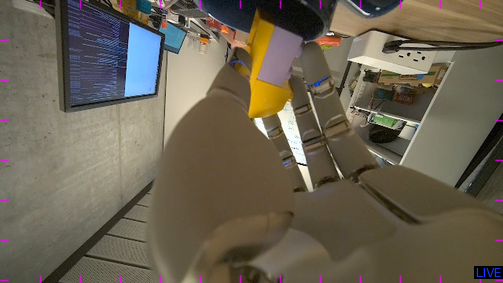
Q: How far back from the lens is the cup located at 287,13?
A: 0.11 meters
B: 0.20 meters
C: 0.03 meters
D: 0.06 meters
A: A
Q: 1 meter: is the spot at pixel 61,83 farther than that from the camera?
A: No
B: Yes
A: A
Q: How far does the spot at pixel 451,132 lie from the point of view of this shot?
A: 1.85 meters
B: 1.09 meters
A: B
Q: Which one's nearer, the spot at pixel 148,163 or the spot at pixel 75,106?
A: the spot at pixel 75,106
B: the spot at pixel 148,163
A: A
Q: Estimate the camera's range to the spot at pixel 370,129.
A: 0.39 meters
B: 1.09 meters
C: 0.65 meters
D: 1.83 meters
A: D
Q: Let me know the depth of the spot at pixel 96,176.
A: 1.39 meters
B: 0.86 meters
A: A
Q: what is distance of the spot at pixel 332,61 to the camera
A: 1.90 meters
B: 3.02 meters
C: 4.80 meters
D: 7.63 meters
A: A
